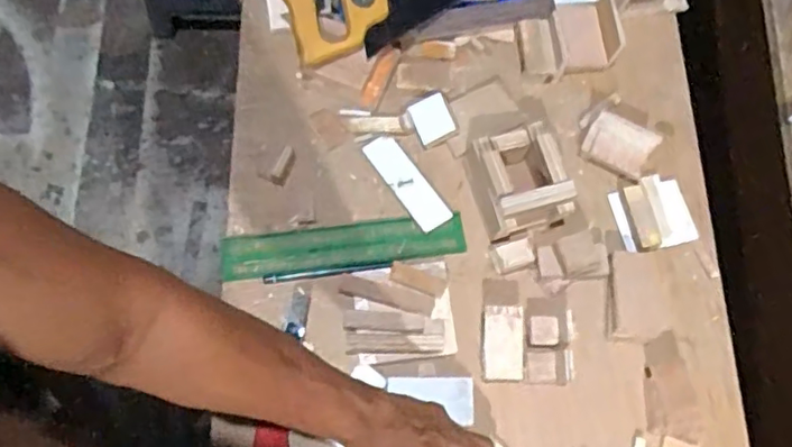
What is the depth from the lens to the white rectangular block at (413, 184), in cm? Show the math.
Edges: (372, 139), (441, 225)
Real size parallel to the image plane: about 11.9 cm
Size in the image = sqrt((441 - 372)^2 + (225 - 139)^2) = 110 px
Focal length: about 660 px
Depth = focal length * real size / size in the image = 660 * 11.9 / 110 = 71.4 cm
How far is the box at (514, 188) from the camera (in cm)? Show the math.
Edges: (506, 131), (536, 227)
Real size parallel to the image plane: about 10.6 cm
Size in the image = sqrt((536 - 506)^2 + (227 - 131)^2) = 101 px
Depth = focal length * real size / size in the image = 660 * 10.6 / 101 = 69.3 cm
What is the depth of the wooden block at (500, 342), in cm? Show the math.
Edges: (503, 305), (503, 381)
Real size parallel to the image plane: about 7.6 cm
Size in the image = 381 - 305 = 76 px
Depth = focal length * real size / size in the image = 660 * 7.6 / 76 = 66.0 cm
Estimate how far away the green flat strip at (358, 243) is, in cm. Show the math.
Edges: (220, 260), (464, 232)
Real size parallel to the image plane: about 26.1 cm
Size in the image = sqrt((464 - 220)^2 + (260 - 232)^2) = 246 px
Depth = focal length * real size / size in the image = 660 * 26.1 / 246 = 70.0 cm
